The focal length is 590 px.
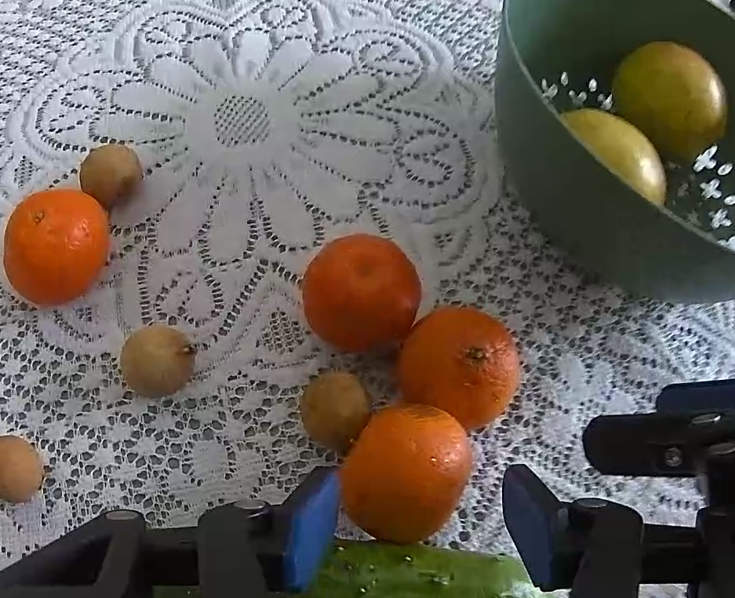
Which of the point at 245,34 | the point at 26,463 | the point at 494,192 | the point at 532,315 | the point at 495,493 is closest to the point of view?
the point at 26,463

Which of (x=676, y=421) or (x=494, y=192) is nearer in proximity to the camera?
(x=676, y=421)

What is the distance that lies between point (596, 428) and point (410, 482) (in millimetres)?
57

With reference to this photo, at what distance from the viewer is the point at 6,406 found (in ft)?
0.652

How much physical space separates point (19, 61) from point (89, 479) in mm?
250

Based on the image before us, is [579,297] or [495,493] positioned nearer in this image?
[495,493]

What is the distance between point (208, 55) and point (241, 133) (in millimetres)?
66

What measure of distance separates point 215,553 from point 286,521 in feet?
0.068

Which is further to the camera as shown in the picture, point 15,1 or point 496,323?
point 15,1

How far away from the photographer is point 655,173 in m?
0.222

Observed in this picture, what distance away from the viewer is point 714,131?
262mm

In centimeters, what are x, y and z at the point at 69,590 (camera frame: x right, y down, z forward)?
(-4.3, 3.9, 6.7)

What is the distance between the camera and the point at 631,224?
7.47 inches

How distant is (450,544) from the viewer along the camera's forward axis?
0.650ft

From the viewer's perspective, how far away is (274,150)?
0.267m

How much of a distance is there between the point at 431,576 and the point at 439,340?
0.261ft

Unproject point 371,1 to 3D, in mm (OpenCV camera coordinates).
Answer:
(-1, -187, 335)

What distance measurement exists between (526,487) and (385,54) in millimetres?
260

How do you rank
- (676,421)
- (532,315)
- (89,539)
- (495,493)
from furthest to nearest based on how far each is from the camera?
1. (532,315)
2. (495,493)
3. (676,421)
4. (89,539)

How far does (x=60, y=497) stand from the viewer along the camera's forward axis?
0.187 metres

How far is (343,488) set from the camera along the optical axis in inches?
6.87

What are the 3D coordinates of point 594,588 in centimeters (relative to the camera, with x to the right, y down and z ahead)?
(3.1, 4.0, 7.0)

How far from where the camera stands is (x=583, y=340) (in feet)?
0.802
